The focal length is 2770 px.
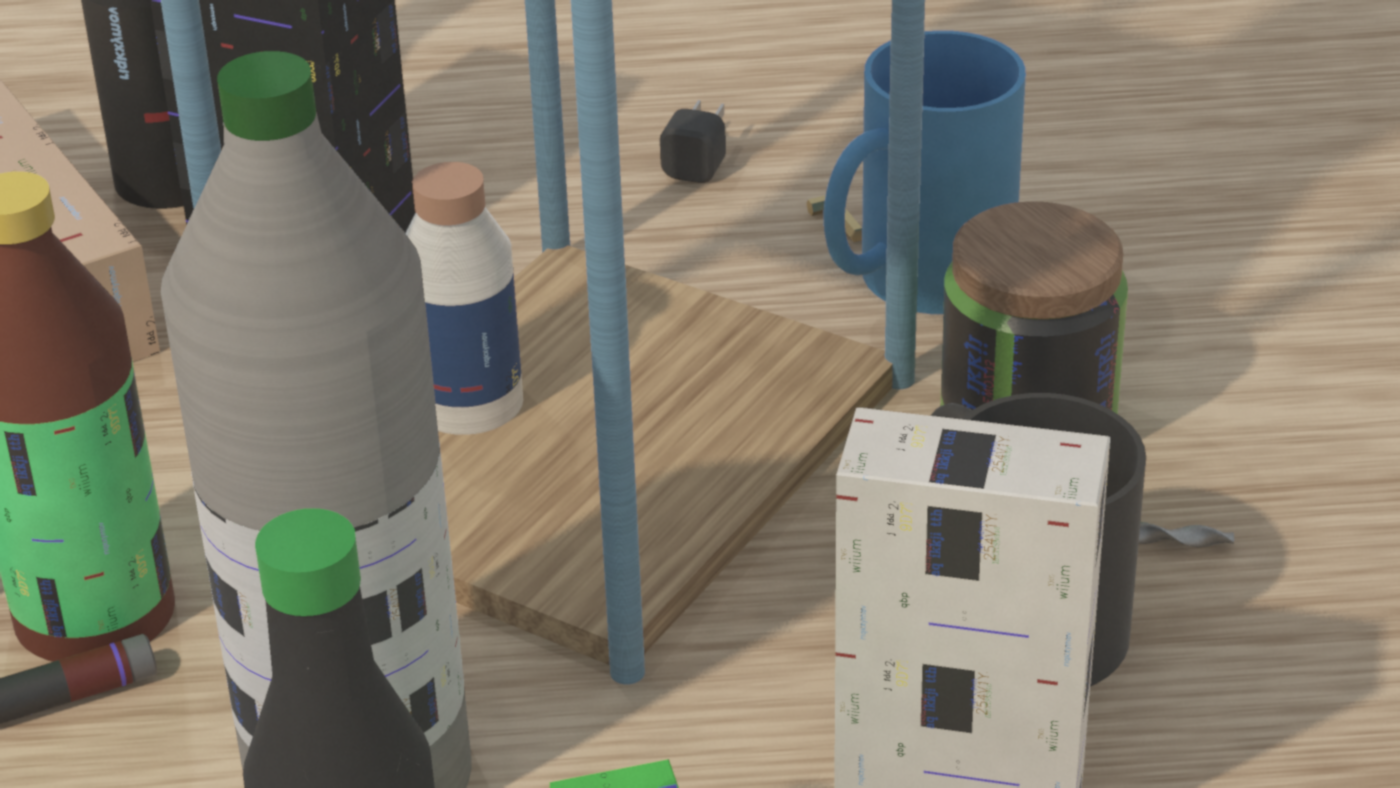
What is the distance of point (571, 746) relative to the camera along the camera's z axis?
1.086m

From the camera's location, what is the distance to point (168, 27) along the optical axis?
1051 millimetres

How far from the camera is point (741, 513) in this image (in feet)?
3.862

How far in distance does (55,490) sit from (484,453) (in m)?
0.208

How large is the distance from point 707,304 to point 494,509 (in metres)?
0.176

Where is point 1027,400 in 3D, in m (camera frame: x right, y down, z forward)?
(0.131, 0.003, 1.107)

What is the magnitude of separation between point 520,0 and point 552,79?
0.978 ft

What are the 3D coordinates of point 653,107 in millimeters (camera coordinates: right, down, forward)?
(-25, -153, 1475)

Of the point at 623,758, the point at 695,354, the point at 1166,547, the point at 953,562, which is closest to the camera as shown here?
the point at 953,562

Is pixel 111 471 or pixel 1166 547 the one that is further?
pixel 1166 547

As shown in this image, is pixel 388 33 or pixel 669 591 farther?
pixel 388 33

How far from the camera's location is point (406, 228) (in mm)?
1381

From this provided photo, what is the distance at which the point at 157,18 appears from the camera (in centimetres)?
129.2

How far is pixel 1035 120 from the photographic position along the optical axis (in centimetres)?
145.5

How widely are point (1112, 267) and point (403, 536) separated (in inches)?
14.10

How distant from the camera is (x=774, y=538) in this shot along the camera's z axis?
3.889ft

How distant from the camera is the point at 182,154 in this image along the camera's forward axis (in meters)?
1.336
